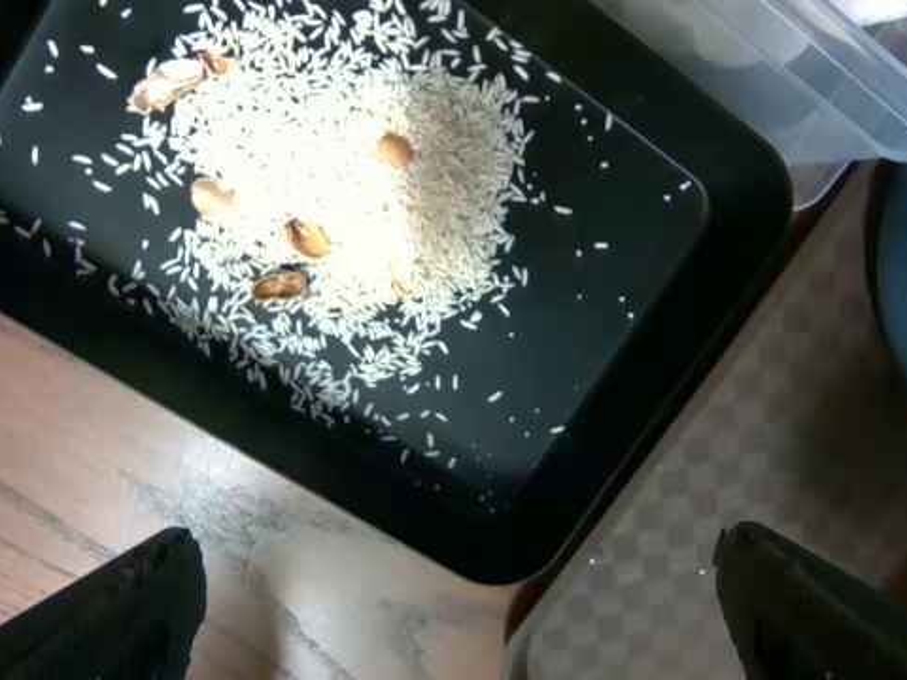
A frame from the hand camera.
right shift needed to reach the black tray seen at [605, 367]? Yes
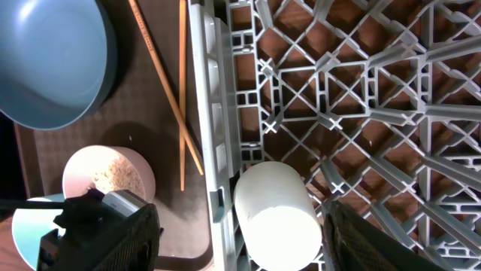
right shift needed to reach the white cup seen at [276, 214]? Yes
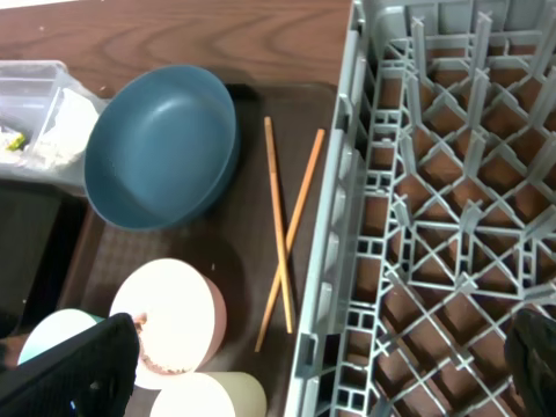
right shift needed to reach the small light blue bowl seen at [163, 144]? No
